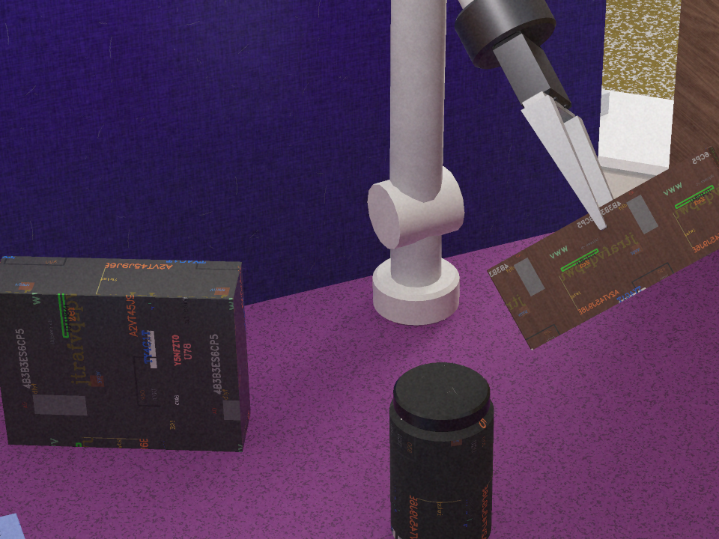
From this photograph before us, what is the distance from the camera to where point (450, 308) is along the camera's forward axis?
6.164 ft

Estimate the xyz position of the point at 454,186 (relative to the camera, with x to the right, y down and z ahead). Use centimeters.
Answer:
(8.7, -7.6, 183.3)

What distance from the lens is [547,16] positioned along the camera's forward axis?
5.126 ft

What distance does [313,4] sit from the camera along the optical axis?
6.565 ft

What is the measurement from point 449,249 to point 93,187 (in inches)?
16.95

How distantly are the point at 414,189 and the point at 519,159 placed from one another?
0.411 m

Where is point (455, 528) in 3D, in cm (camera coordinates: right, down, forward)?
(7.6, 20.4, 157.3)

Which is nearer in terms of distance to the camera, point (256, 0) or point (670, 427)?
point (670, 427)

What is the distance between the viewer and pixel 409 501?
5.148ft

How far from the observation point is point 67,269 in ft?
5.497

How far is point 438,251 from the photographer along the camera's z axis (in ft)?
6.111

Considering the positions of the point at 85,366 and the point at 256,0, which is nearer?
the point at 85,366

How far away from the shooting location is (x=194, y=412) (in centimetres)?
169.9

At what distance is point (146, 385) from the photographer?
1.687 metres

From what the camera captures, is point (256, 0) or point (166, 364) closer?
point (166, 364)

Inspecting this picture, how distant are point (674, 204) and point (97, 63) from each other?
26.75 inches

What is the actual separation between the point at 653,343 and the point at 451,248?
426mm

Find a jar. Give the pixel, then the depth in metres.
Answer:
(441,454), 1.532 metres
